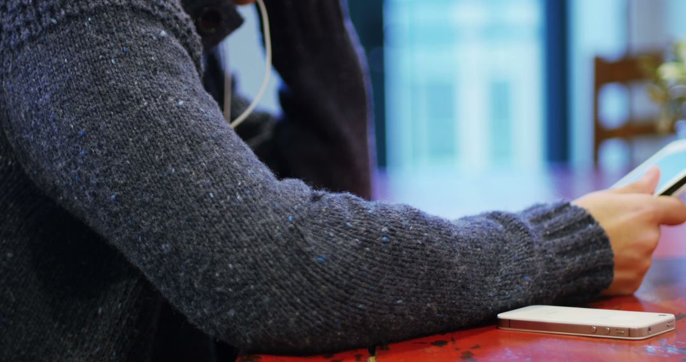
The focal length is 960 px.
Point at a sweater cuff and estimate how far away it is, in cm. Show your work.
Location: (571, 251)
Edge pixels: (547, 204), (594, 298)
Span in pixels = √((594 - 547)² + (298 - 204)²) = 105 px
Actual span ≈ 8.3 cm
Distance = focal length × actual span / span in pixels = 960 × 8.3 / 105 = 75.9 cm
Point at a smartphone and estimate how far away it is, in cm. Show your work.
Location: (587, 321)
Edge pixels: (498, 319), (675, 324)
Span in pixels = √((675 - 498)² + (324 - 319)²) = 177 px
Actual span ≈ 12.6 cm
Distance = focal length × actual span / span in pixels = 960 × 12.6 / 177 = 68.3 cm
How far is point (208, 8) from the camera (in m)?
0.786
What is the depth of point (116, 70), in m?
0.656
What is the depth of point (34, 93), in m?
0.659
